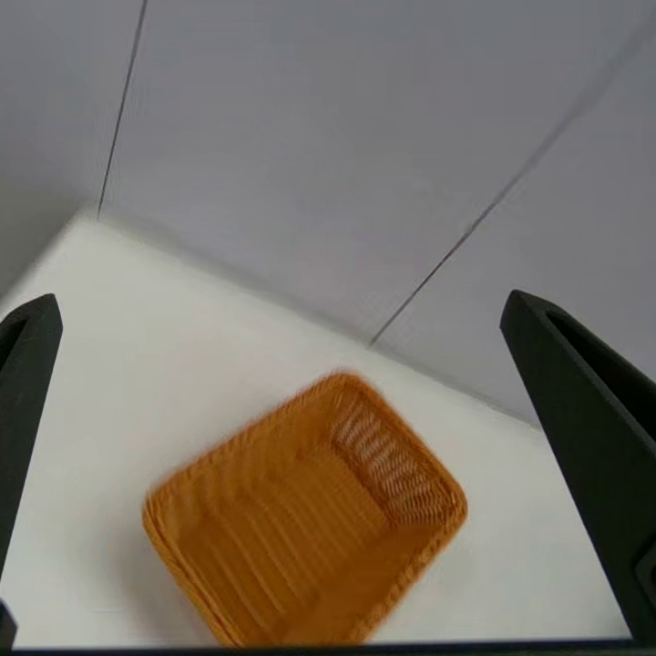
Input: Quick one: is the orange basket under 9cm wide? Reply YES or NO.
Output: NO
Input: What's the depth to the orange basket, in centimeters? Round it. Digits only.
Output: 60
